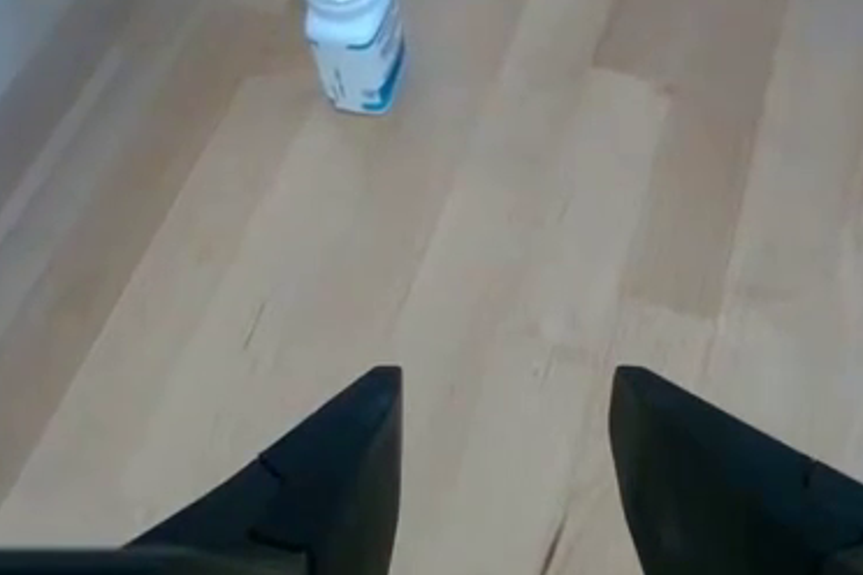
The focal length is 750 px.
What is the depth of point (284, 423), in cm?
34.6
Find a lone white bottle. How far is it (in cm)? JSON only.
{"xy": [349, 26], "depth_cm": 36.1}
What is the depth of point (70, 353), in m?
0.37
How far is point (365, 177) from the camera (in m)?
0.40
